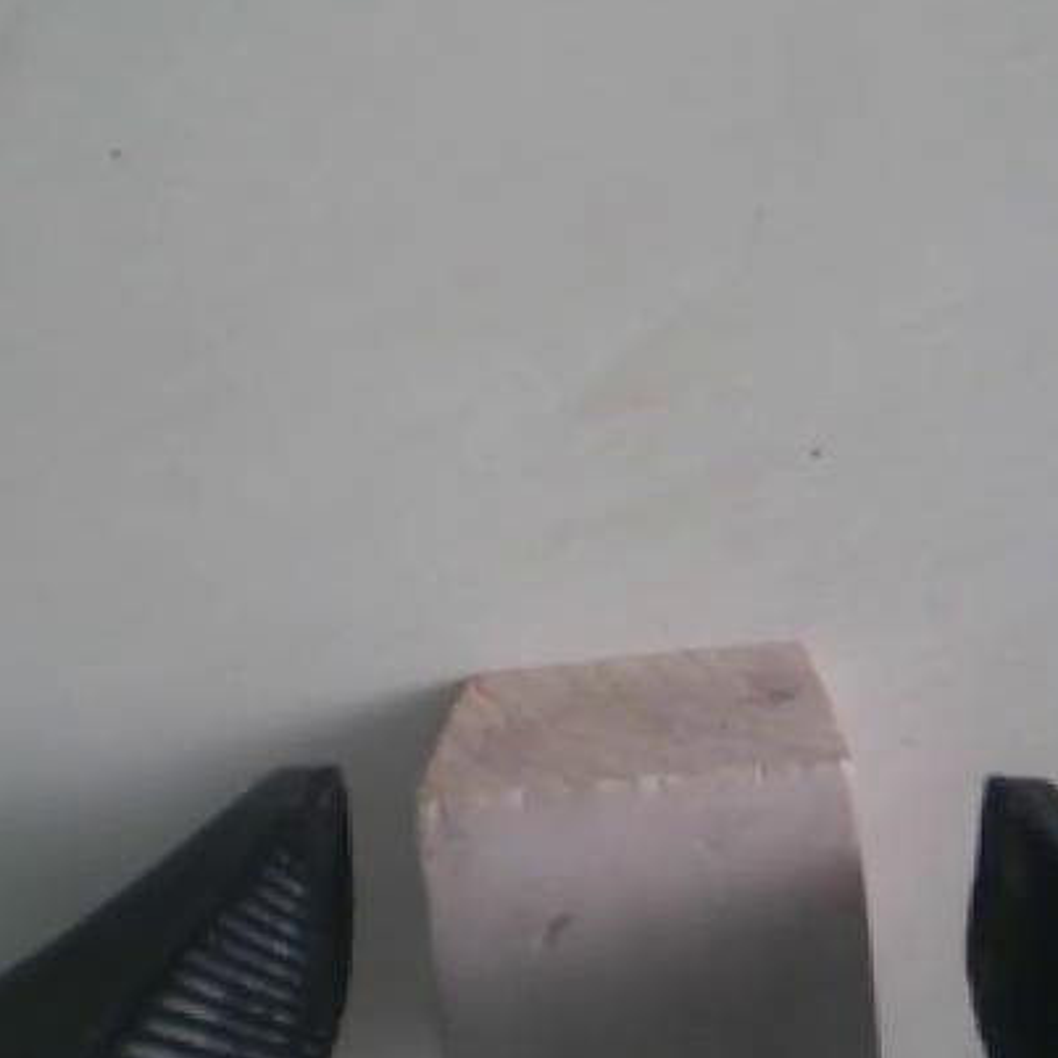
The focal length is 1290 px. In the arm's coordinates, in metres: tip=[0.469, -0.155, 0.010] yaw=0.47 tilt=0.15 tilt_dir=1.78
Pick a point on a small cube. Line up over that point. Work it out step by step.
Small cube: pixel (643, 856)
Spot straight below the gripper: (681, 868)
Error right in the picture ≈ -0.003 m
Error up in the picture ≈ 0.005 m
Picture right, in the arm's axes = (cos(yaw), sin(yaw)) = (cos(0.47), sin(0.47)) = (0.892, 0.453)
Picture up, in the arm's axes = (-sin(yaw), cos(yaw)) = (-0.453, 0.892)
Move = error right · picture right + error up · picture up = -0.003 · (0.892, 0.453) + 0.005 · (-0.453, 0.892) = (-0.005, 0.003) m
Target = tip + move = (0.469, -0.155) + (-0.005, 0.003) = (0.464, -0.152) m
Length of the move = √((-0.005)² + 0.003²) = 0.006 m
Already lined up (within 0.02 m)? 0.006 < 0.02, so yes
